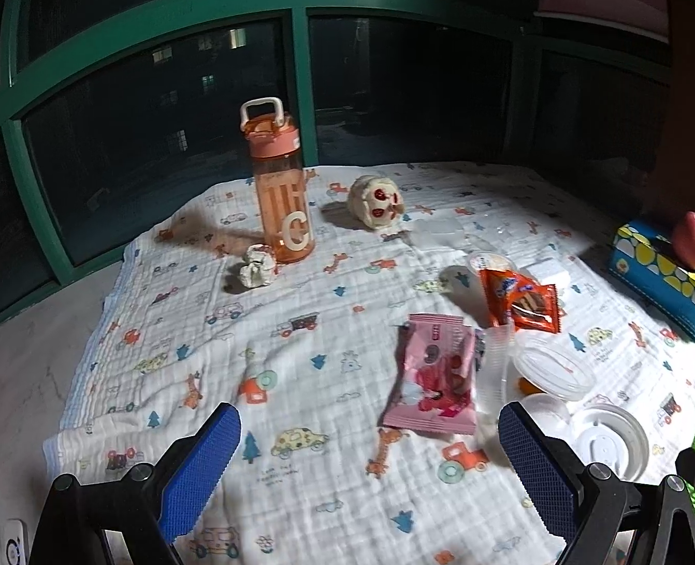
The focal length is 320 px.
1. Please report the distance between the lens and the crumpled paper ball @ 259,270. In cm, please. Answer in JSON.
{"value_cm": 39.6}
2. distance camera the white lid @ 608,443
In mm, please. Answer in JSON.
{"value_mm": 193}
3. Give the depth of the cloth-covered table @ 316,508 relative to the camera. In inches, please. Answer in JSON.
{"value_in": 7.8}
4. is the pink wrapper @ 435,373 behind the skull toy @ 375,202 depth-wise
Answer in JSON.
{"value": false}
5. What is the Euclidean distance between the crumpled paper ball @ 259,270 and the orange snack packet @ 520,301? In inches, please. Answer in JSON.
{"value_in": 12.6}
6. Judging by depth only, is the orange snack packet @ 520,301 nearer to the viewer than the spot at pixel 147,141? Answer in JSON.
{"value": true}
